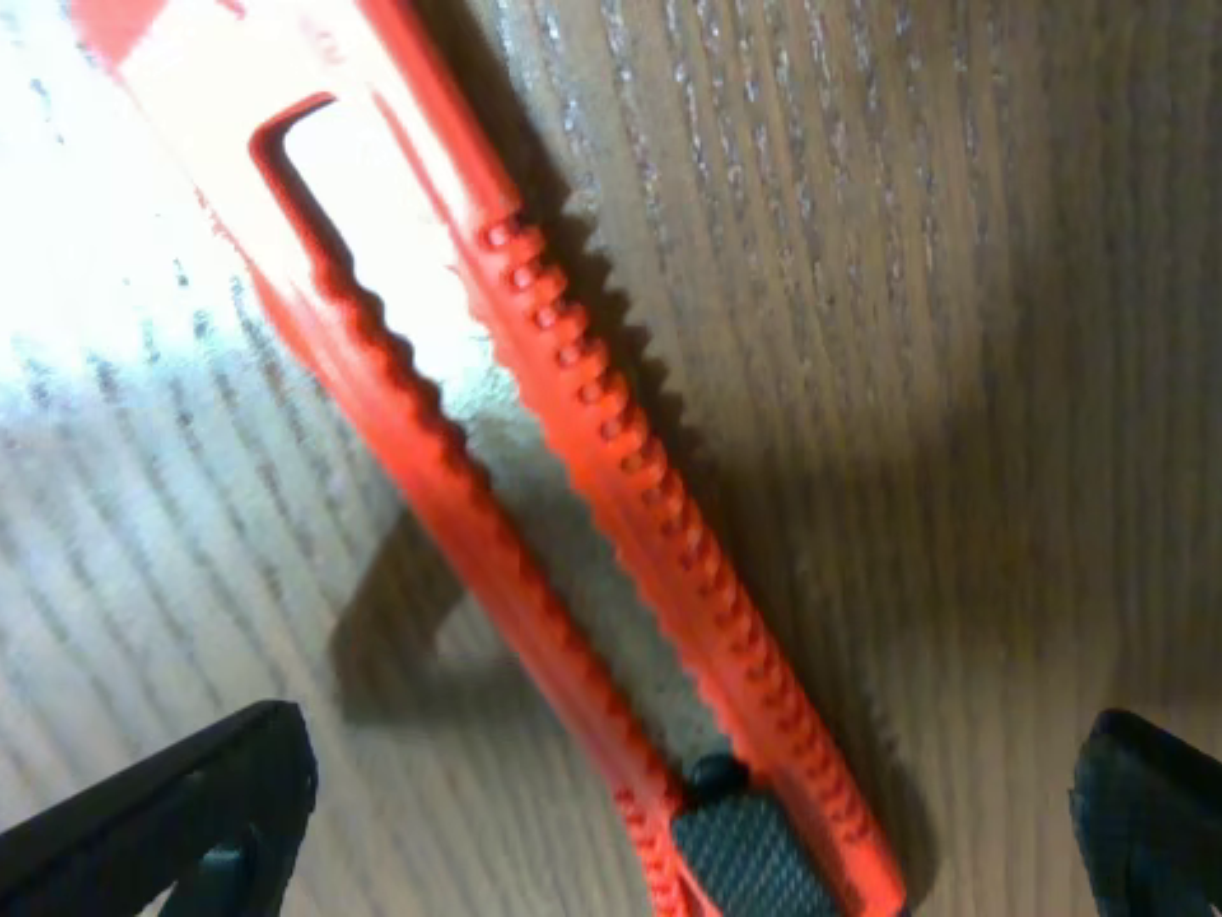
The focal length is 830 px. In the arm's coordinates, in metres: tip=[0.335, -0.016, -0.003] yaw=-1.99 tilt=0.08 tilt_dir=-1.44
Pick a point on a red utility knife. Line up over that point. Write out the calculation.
Red utility knife: at (232, 64)
Spot straight below the gripper: (681, 736)
Gap right in the picture ≈ -0.036 m
Gap up in the picture ≈ 0.071 m
Picture right, in the arm's axes = (cos(yaw), sin(yaw)) = (cos(-1.99), sin(-1.99)) = (-0.407, -0.913)
Picture up, in the arm's axes = (-sin(yaw), cos(yaw)) = (0.913, -0.407)
Move = gap right × picture right + gap up × picture up = -0.036 × (-0.407, -0.913) + 0.071 × (0.913, -0.407) = (0.079, 0.004) m
Target = tip + move = (0.335, -0.016) + (0.079, 0.004) = (0.414, -0.012) m
Length of the move = √(0.079² + 0.004²) = 0.079 m
Lined up to begin with (within 0.02 m)? 0.079 ≥ 0.02, so no
